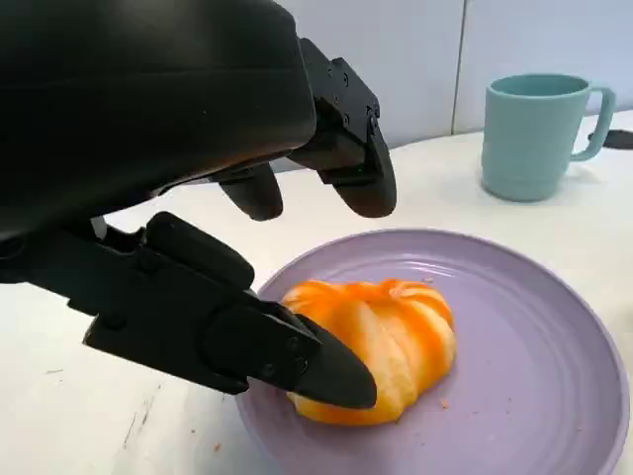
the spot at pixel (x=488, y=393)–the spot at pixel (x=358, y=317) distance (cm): 8.7
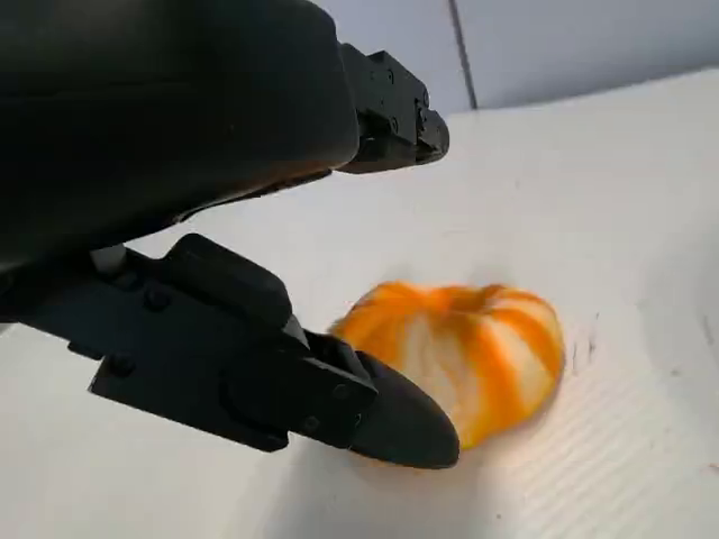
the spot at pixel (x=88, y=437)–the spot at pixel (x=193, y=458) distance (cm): 10.2
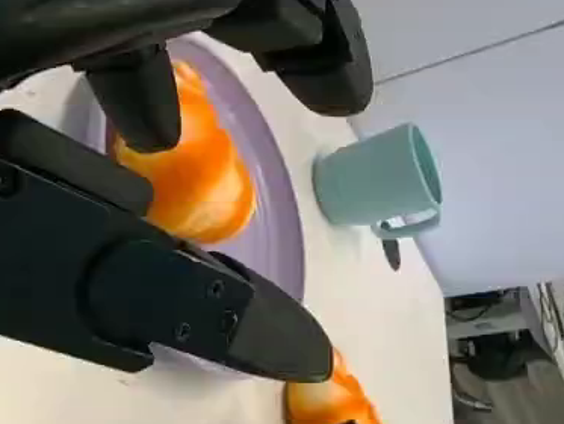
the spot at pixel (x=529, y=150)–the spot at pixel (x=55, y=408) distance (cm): 57.0
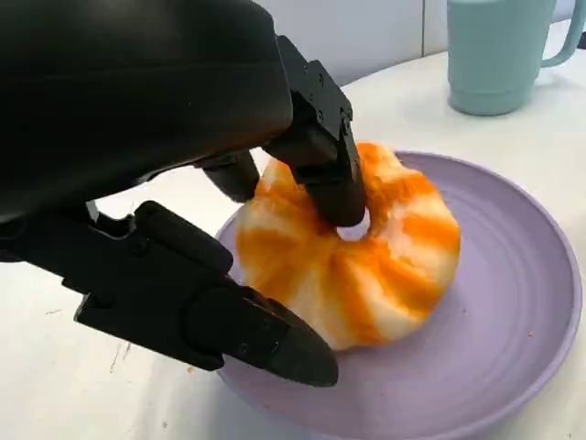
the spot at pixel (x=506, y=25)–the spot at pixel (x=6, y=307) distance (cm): 45.1
